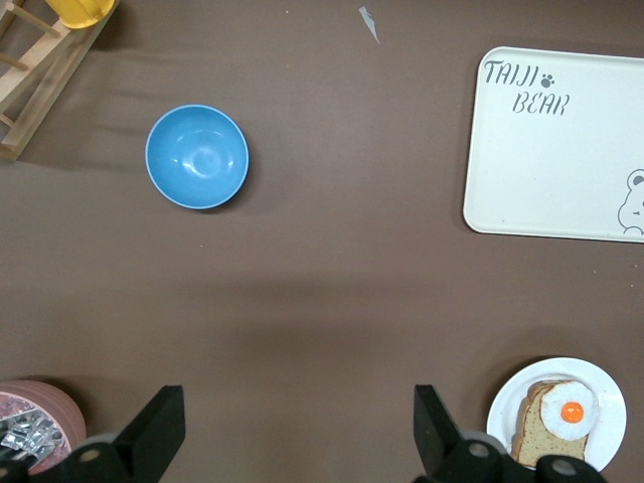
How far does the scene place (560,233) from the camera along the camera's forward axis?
1.941ft

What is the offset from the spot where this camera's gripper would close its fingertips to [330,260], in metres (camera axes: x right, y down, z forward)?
(0.018, -0.041, 0.423)

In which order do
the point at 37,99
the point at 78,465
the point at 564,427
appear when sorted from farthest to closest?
the point at 564,427 > the point at 37,99 > the point at 78,465

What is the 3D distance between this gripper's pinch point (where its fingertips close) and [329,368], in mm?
464

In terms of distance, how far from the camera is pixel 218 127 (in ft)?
1.745

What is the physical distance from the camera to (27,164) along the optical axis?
554 millimetres

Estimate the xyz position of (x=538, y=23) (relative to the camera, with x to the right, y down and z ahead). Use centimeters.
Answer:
(30.6, -31.9, 55.3)

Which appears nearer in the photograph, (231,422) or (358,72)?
(358,72)

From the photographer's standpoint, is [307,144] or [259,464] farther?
[259,464]

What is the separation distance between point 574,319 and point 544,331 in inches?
1.97

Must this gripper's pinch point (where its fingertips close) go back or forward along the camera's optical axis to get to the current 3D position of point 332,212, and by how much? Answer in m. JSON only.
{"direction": "forward", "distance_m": 0.414}

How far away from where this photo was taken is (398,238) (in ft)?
1.925

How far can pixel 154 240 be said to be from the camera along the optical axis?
574 mm

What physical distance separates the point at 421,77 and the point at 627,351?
1.789ft

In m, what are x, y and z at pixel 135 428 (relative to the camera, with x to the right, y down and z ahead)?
(-0.058, 0.055, 0.117)

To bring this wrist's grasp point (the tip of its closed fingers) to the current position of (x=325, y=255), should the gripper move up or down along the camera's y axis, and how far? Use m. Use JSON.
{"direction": "up", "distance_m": 0.049}

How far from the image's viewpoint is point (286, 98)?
554 millimetres

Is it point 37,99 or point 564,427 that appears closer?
point 37,99

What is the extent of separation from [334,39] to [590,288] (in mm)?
543

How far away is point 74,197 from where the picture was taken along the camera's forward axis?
1.844 feet

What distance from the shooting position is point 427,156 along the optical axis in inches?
22.52

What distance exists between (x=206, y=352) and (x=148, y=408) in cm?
49.8

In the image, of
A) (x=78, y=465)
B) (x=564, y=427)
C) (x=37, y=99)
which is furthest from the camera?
(x=564, y=427)

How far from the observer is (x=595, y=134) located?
57.4cm

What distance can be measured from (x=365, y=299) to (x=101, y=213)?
16.21 inches

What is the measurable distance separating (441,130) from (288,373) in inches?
17.13

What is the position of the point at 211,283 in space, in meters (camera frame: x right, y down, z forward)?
(-0.170, 0.056, 0.585)
